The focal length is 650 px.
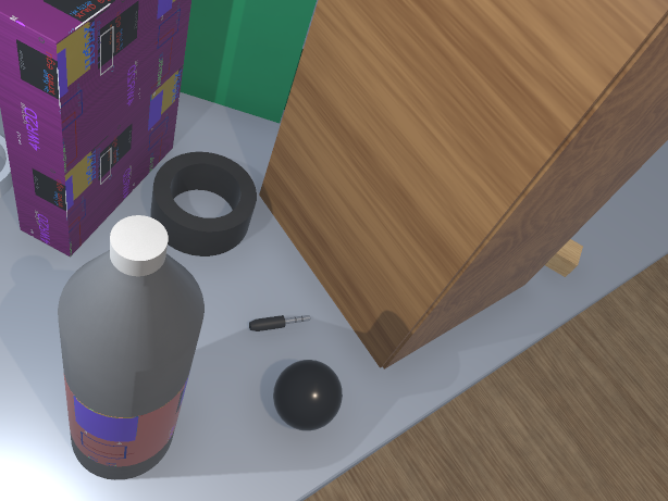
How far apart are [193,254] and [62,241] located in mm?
132

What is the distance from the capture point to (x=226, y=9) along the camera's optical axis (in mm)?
743

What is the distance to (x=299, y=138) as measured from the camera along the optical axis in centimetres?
67.6

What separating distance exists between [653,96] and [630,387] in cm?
169.4

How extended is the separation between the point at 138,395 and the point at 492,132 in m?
0.302

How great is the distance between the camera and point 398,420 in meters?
0.682

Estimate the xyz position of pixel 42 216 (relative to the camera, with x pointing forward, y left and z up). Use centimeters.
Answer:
(64.4, 28.4, 3.3)

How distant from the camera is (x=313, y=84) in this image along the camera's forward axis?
0.622m

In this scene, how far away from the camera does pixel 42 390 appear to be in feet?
1.979

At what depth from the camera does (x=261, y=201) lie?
0.791m

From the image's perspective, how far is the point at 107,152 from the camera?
632 mm

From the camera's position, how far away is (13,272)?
2.155ft

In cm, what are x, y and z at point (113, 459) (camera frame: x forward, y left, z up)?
(53.1, 17.5, -16.6)

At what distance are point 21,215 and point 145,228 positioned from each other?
366mm

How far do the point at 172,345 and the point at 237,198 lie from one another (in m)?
0.364

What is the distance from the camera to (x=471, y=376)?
73.6 cm

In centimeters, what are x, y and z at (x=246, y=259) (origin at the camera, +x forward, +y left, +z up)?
(74.0, 9.9, -0.9)

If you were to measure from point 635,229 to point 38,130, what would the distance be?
81.3 cm
